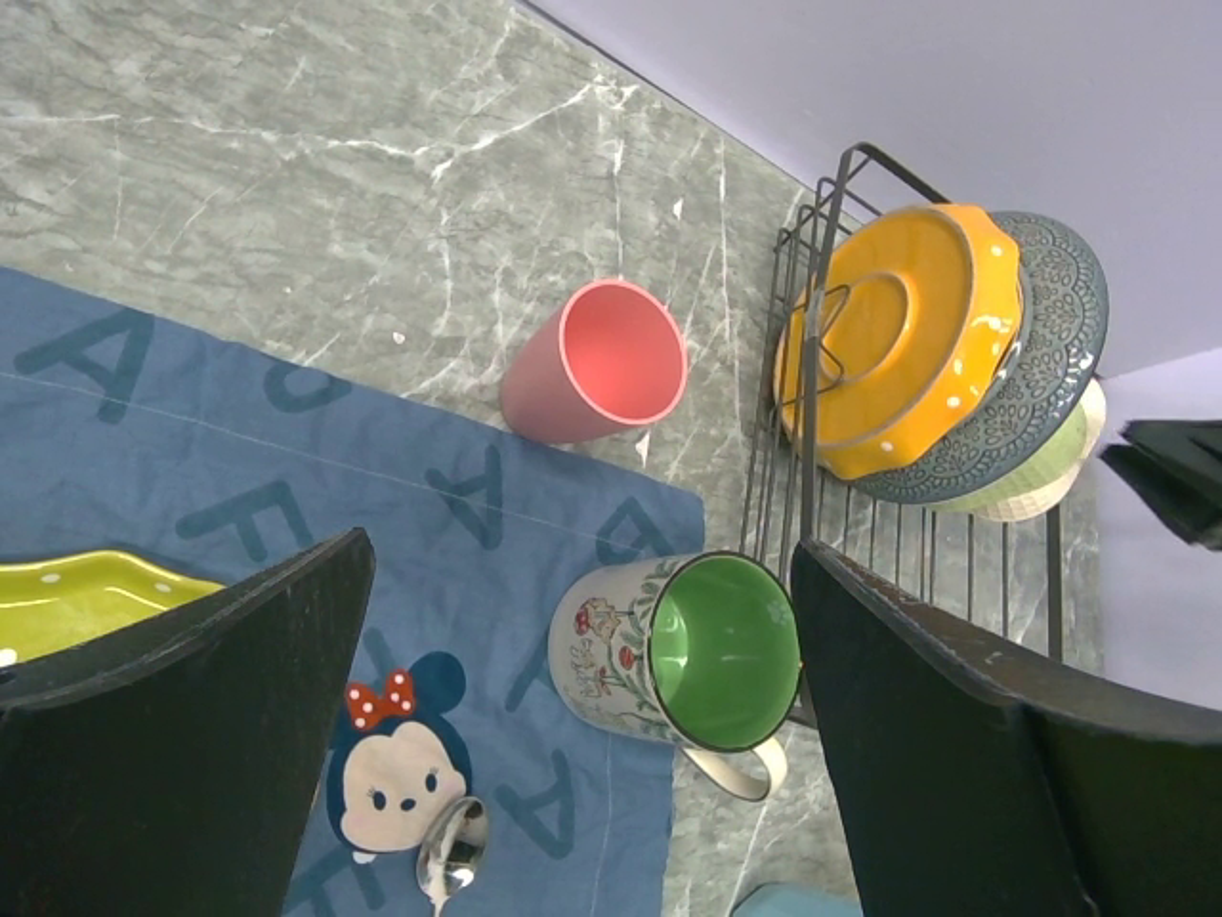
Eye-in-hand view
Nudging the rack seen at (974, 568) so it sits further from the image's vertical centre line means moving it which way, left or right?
right
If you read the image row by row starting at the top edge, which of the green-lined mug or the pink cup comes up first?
the pink cup
